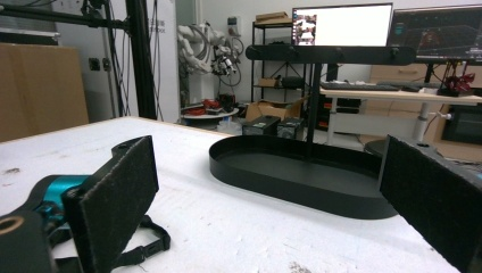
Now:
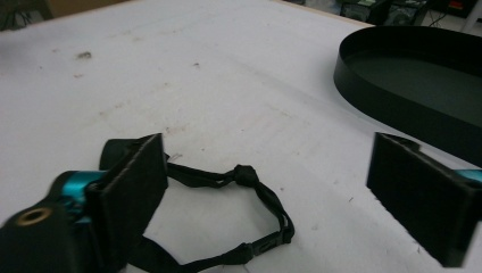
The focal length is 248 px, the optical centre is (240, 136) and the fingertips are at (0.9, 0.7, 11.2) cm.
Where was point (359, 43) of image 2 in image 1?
[226, 147]
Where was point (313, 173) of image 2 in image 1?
[188, 215]
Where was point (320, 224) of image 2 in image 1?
[188, 238]
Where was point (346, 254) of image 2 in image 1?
[202, 248]
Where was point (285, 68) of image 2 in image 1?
[179, 165]
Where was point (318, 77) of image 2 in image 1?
[201, 168]
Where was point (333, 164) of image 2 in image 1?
[202, 210]
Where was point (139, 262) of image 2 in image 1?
out of view
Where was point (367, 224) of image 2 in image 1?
[217, 233]
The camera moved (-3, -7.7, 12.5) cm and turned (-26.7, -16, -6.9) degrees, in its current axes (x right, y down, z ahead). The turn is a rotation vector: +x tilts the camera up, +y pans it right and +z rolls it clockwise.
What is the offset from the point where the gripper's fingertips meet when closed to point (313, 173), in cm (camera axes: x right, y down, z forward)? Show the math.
Same point in image 1: (188, 215)
Lens distortion: small
With the camera's turn undone = (188, 215) rotated by (26.7, 16, 6.9) degrees = (258, 93)
Shift in y = 93 - 173 = -80 px
Pixels from centre = 93 - 136 = -43 px
Depth = (focal length × move down - pixels from centre × move ahead) / shift = (248 × (-7.7) - (-43) × 12.5) / (-80) = (-1909.6 - (-537.5)) / (-80) = -1372.1 / (-80) = 17.2 cm
Right of the camera = (x - centre x) × depth / focal length = (313 - 240) × 17.2 / 248 = 5.1 cm
Down from the camera = (y - centre y) × depth / focal length = (173 - 136) × 17.2 / 248 = 2.6 cm
Offset = (right, down, depth) - fingertips = (5.1, 2.6, 17.2) - (0.9, 0.7, 11.2) = (4.2, 1.9, 6.0) cm
Would closing now pinch that exact spot? no
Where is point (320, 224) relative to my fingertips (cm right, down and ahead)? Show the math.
Same point in image 1: (188, 238)
Lens distortion: small
With the camera's turn undone = (188, 238) rotated by (26.7, 16, 6.9) degrees = (256, 114)
Shift in y = 114 - 224 = -110 px
Pixels from centre = 114 - 136 = -22 px
Depth = (focal length × move down - pixels from centre × move ahead) / shift = (248 × (-7.7) - (-22) × 12.5) / (-110) = (-1909.6 - (-275)) / (-110) = -1634.6 / (-110) = 14.9 cm
Right of the camera = (x - centre x) × depth / focal length = (320 - 240) × 14.9 / 248 = 4.8 cm
Down from the camera = (y - centre y) × depth / focal length = (224 - 136) × 14.9 / 248 = 5.3 cm
Offset = (right, down, depth) - fingertips = (4.8, 5.3, 14.9) - (0.9, 0.7, 11.2) = (3.9, 4.6, 3.7) cm
Would closing now pinch that exact spot? no
